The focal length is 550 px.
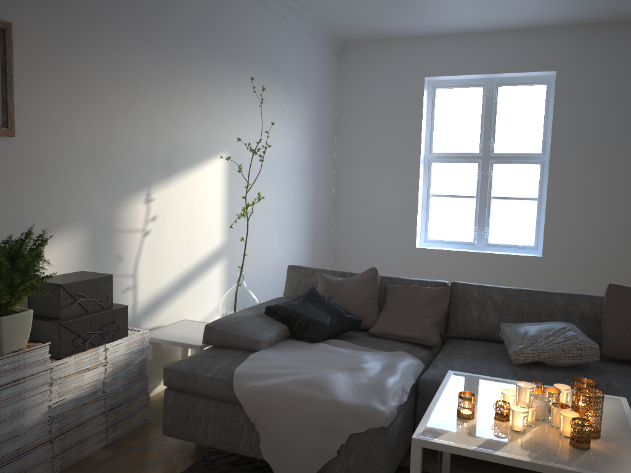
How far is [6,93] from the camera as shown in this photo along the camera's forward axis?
2.28 m

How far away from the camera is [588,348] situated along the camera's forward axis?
2571mm

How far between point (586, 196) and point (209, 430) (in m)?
4.08

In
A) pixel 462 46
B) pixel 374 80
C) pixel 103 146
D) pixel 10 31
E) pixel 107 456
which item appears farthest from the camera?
pixel 374 80

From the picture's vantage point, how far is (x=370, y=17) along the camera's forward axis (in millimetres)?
4847

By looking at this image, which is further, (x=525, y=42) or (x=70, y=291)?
(x=525, y=42)

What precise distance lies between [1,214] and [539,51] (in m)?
4.64

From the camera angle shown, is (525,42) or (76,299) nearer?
(76,299)

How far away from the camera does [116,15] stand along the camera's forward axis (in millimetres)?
2845

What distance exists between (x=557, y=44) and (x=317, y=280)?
10.9 ft

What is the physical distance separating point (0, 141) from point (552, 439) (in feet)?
7.84

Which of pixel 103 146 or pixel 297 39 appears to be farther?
pixel 297 39

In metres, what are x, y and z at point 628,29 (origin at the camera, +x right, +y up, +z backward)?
(2.71, 1.87, -4.74)

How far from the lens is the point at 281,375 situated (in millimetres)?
2415

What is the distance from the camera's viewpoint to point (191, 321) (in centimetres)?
342

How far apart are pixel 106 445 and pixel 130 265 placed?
96cm

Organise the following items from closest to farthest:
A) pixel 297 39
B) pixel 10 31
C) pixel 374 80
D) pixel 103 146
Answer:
pixel 10 31
pixel 103 146
pixel 297 39
pixel 374 80

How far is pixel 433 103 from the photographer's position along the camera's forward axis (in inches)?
223

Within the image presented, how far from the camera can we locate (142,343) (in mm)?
2821

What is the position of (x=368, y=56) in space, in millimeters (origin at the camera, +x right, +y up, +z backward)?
(550, 1944, -5641)

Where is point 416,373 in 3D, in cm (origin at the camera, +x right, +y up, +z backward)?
(48, -62, -263)

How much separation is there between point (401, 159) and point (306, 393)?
3772 millimetres

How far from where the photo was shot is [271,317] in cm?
304
